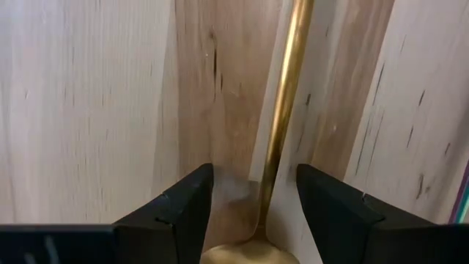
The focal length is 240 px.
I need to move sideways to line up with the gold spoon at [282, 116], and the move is 0.009 meters right.
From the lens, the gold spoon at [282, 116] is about 0.100 meters away.
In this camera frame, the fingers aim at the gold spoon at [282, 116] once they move up.
